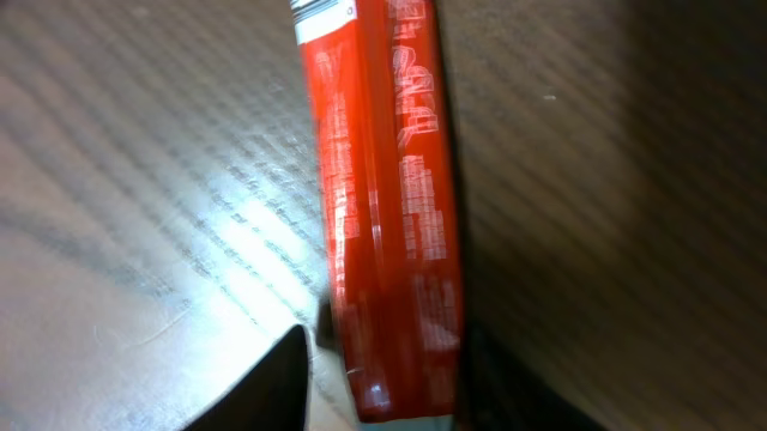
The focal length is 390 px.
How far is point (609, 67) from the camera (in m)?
0.082
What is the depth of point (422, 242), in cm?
8.4
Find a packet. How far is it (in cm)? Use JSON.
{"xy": [368, 40], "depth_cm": 8.0}
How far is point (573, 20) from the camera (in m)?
0.081
